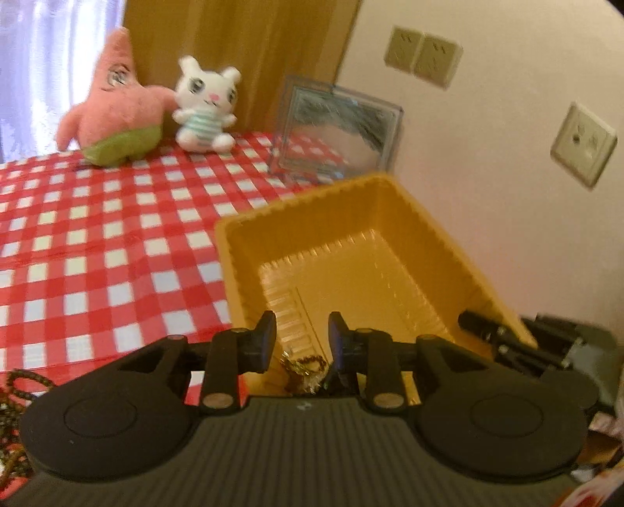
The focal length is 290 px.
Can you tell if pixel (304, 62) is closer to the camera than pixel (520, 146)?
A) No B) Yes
A) No
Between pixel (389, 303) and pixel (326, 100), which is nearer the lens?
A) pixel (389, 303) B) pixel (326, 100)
A) pixel (389, 303)
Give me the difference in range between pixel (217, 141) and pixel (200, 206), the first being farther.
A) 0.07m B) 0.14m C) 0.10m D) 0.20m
C) 0.10m
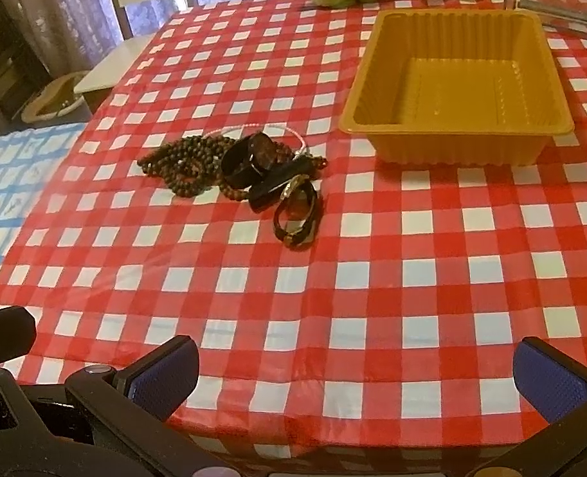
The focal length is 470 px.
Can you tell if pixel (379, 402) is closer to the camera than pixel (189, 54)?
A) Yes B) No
A) Yes
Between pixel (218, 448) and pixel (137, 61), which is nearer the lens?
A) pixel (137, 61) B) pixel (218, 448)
B) pixel (218, 448)
